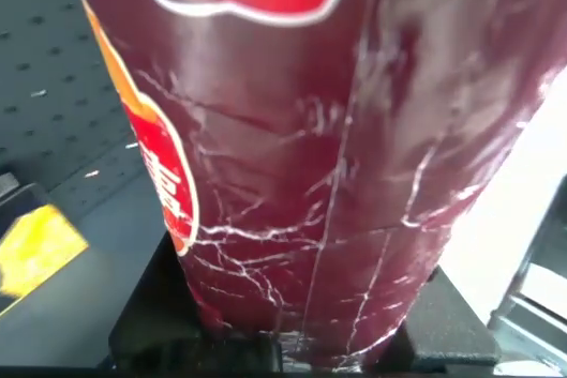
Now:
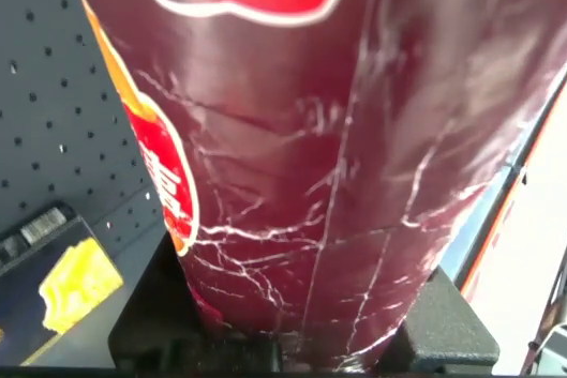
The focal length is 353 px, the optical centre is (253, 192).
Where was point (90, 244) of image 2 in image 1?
[47, 210]
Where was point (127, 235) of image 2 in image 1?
[91, 198]
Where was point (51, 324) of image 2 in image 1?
[10, 290]
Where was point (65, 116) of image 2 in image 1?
[10, 73]
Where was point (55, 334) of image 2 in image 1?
[14, 300]
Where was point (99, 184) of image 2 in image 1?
[55, 146]
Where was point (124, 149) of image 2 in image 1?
[83, 109]
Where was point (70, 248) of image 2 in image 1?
[23, 216]
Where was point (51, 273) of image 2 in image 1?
[4, 241]
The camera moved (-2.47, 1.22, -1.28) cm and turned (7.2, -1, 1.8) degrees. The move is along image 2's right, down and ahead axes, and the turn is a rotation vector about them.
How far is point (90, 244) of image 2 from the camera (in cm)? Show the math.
Match in image 1: (47, 210)
Lens distortion: small
With the camera's turn undone = (47, 210) rotated by (-7.2, 1, -1.8) degrees = (53, 261)
Parallax in x = 53 − 90 = -37 px
Pixels from centre = 53 − 253 = -200 px
Depth = (focal length × move right − pixels from centre × move ahead) / parallax = (353 × (-2.47) − (-200) × (-1.28)) / (-37) = (-871.91 − 256) / (-37) = -1127.91 / (-37) = 30.5 cm
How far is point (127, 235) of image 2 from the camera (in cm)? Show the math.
Match in image 1: (91, 198)
Lens distortion: small
With the camera's turn undone = (91, 198) rotated by (-7.2, 1, -1.8) degrees = (98, 248)
Parallax in x = 98 − 127 = -29 px
Pixels from centre = 98 − 253 = -155 px
Depth = (focal length × move right − pixels from centre × move ahead) / parallax = (353 × (-2.47) − (-155) × (-1.28)) / (-29) = (-871.91 − 198.4) / (-29) = -1070.31 / (-29) = 36.9 cm
